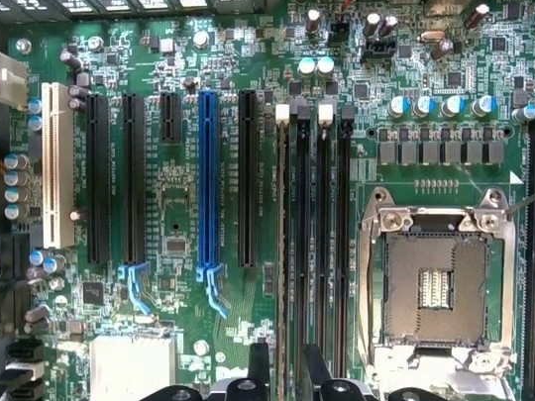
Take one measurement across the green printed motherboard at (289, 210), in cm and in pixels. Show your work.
Physical size ≈ 26.3 cm
Opposite edges: (30, 213), (525, 209)
Size in the image = √((525 − 30)² + (213 − 209)²) = 495 px
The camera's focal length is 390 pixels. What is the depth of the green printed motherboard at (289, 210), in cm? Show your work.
Depth = focal length × physical size ÷ size in the image = 390 × 26.3 ÷ 495 = 20.7 cm
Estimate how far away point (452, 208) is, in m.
0.194
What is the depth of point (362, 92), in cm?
20.0
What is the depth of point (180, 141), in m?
0.208
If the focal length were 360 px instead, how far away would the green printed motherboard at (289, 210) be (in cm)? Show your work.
Depth = focal length × physical size ÷ size in the image = 360 × 26.3 ÷ 495 = 19.1 cm
